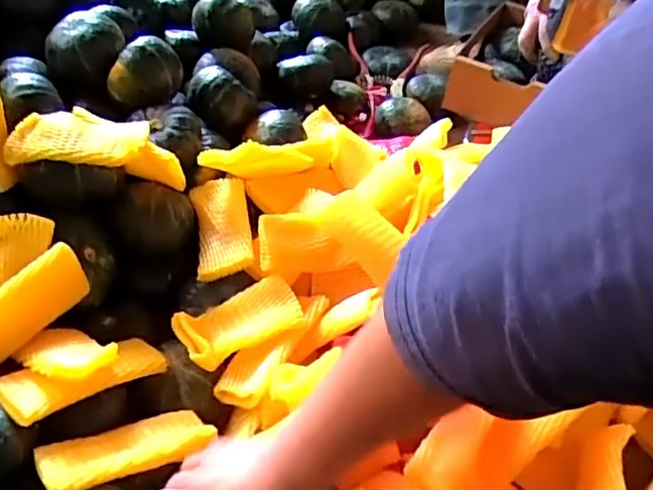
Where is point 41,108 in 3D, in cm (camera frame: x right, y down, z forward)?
(-31.4, -15.1, 64.7)

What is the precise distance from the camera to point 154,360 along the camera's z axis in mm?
574

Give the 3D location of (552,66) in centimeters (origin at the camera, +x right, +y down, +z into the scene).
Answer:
(31.1, -24.7, 83.4)

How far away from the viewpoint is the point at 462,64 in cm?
85.7

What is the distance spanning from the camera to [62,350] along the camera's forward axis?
51.3 cm

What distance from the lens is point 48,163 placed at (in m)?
0.600

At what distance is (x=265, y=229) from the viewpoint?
2.101 feet

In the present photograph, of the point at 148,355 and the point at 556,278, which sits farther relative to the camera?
the point at 148,355

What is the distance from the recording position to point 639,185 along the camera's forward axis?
0.568ft

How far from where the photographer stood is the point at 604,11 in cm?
59.2

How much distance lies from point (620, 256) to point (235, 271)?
0.503m

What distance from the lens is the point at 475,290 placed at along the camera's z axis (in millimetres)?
245

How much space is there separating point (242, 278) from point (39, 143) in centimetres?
25.0

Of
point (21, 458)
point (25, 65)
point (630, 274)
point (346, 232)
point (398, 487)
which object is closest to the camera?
point (630, 274)

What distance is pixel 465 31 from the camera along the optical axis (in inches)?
45.36

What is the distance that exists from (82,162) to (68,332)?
0.169 meters

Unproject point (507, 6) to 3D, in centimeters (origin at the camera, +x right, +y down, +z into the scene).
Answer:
(30.6, -40.5, 102.1)

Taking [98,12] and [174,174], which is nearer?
[174,174]

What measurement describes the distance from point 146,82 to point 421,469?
0.545 meters

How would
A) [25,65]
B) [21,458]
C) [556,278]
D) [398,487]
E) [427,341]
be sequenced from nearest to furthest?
[556,278], [427,341], [21,458], [398,487], [25,65]

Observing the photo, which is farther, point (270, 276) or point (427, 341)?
point (270, 276)

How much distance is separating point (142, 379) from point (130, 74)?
37.9 centimetres

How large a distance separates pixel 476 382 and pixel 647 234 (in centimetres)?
11.9
